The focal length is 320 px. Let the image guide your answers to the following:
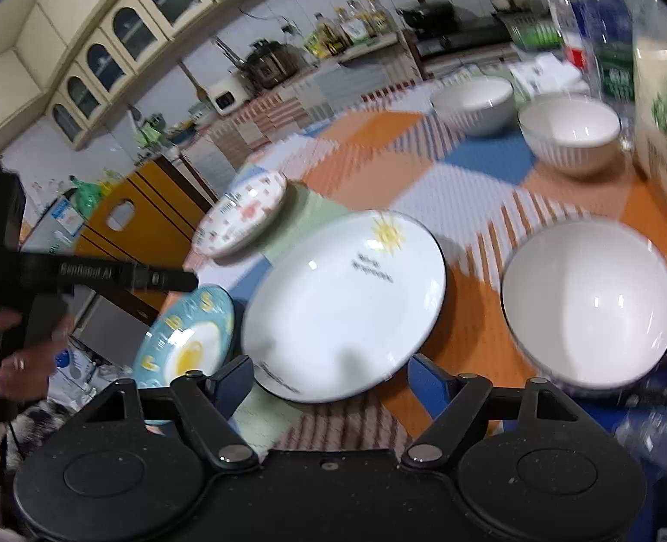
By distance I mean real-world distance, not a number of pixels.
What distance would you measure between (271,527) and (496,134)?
0.465 metres

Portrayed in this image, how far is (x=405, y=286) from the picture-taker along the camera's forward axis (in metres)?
0.277

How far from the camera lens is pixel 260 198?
56.8 cm

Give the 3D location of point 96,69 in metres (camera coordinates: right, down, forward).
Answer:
(-1.497, -1.327, 1.327)

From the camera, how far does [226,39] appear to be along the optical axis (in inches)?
57.23

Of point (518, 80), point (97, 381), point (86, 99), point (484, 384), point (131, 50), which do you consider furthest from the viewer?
point (86, 99)

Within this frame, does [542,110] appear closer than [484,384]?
No

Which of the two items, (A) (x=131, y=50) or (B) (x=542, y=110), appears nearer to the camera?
(B) (x=542, y=110)

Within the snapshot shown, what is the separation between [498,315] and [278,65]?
5.513ft

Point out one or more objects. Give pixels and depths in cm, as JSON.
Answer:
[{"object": "carrot-pattern plate", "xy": [243, 213], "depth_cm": 56.5}, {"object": "white sun plate", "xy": [347, 304], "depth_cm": 30.4}, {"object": "teal egg plate", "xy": [187, 338], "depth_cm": 40.0}]

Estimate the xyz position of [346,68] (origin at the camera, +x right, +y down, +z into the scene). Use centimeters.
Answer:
(5.6, -87.9, 119.6)

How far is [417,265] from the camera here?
10.88 inches

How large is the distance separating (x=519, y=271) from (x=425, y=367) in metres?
0.114

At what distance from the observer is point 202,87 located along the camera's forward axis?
5.585ft

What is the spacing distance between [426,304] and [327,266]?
5.23 inches

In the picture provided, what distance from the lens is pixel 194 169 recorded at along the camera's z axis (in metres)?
1.715

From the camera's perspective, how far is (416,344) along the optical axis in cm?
21.1

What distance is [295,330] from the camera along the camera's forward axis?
311mm
